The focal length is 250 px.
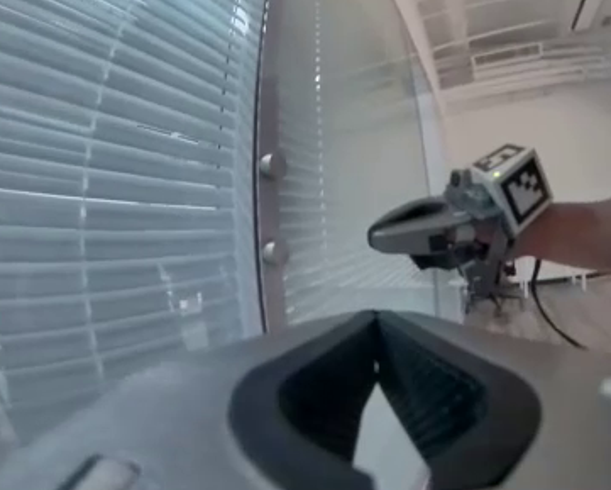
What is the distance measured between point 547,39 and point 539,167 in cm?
377.9

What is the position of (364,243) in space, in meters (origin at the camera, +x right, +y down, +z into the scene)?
(0.123, -0.001, 0.532)

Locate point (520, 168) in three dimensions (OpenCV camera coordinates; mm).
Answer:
(196, -62, 176)

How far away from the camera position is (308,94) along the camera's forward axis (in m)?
0.377

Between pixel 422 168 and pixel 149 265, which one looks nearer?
pixel 149 265

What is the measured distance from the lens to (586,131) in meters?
1.777

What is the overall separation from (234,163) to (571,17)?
392.1 centimetres

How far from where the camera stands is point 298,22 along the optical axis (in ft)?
1.123

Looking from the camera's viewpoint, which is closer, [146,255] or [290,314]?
[146,255]

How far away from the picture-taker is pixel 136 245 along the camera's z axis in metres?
0.208

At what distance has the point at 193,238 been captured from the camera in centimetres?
24.9

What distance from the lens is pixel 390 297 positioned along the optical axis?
0.648 metres

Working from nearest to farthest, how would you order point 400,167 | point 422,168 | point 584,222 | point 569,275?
point 584,222 → point 400,167 → point 422,168 → point 569,275

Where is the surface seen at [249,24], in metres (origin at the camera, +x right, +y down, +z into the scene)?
(-0.092, -0.289, 0.271)

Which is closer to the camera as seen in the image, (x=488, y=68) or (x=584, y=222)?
(x=584, y=222)

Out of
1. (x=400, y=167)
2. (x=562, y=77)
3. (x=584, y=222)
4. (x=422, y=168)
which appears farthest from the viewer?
(x=562, y=77)

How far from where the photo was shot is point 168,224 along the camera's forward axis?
0.754ft

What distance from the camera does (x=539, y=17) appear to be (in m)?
1.368

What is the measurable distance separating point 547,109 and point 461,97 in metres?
1.238

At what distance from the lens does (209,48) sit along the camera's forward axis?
0.236 m

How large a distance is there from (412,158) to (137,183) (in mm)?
970

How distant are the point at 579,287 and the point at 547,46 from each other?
10.106 ft

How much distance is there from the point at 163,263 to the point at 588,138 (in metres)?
4.069
